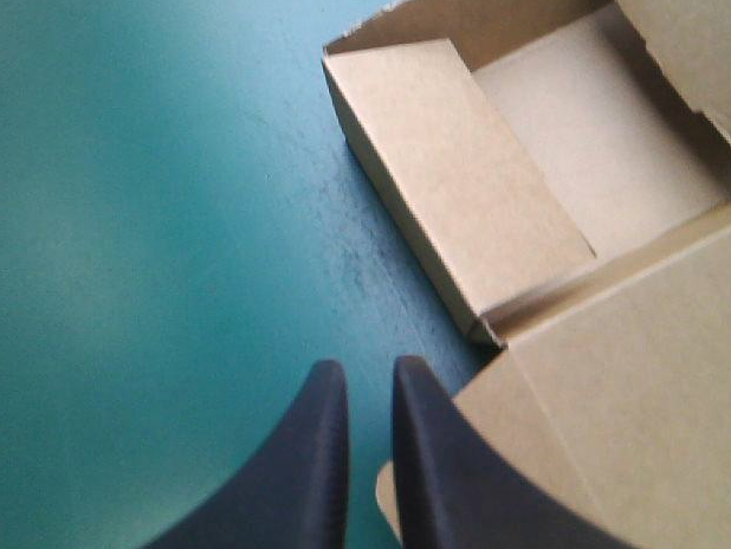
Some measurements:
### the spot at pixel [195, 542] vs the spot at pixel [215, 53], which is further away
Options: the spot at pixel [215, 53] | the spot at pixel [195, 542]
the spot at pixel [215, 53]

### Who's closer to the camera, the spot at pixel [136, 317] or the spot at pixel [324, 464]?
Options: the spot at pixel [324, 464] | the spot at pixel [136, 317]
the spot at pixel [324, 464]

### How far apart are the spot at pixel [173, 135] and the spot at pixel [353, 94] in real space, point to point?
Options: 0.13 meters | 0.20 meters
0.20 meters

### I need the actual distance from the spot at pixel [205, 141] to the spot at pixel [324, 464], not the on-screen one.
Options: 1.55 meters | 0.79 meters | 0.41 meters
0.41 meters

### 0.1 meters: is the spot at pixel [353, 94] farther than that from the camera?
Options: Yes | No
Yes

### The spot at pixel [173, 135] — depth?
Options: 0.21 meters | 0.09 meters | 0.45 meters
0.45 meters

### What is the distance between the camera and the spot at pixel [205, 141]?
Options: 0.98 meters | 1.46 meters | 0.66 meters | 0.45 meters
0.45 meters

